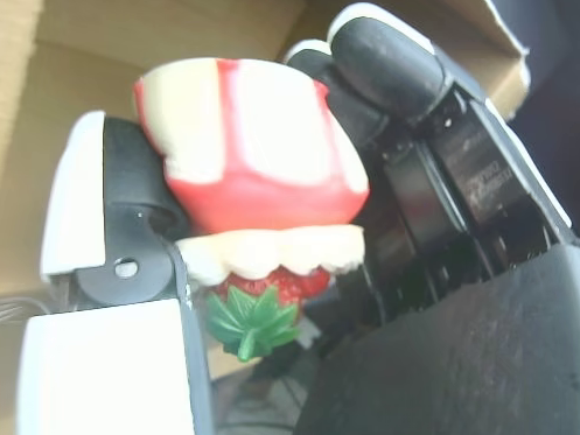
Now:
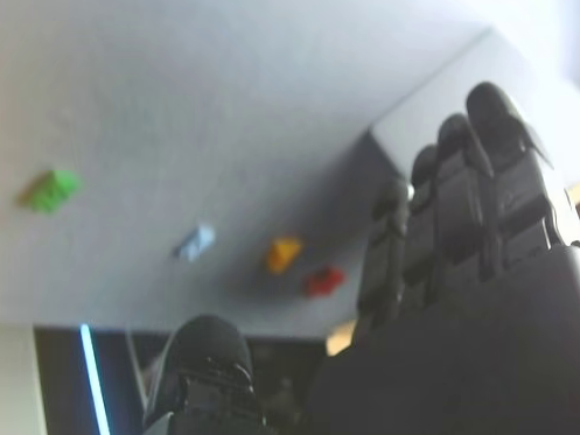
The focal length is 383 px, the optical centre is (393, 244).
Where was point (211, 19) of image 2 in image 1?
out of view
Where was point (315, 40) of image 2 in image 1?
out of view
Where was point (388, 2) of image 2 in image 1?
out of view
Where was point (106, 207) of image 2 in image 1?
out of view
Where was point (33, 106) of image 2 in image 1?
out of view
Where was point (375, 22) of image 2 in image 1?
out of view
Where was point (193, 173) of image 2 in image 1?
out of view
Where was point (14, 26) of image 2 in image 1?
out of view
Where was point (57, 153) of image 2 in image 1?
out of view
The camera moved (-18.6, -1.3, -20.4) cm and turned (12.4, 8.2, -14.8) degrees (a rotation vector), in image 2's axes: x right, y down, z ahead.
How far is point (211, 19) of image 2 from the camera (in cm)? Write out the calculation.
Match in image 1: out of view, so can't triangulate
Estimated depth ≈ 21.8 cm
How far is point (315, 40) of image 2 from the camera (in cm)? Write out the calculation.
Match in image 1: out of view, so can't triangulate
Estimated depth ≈ 25.9 cm
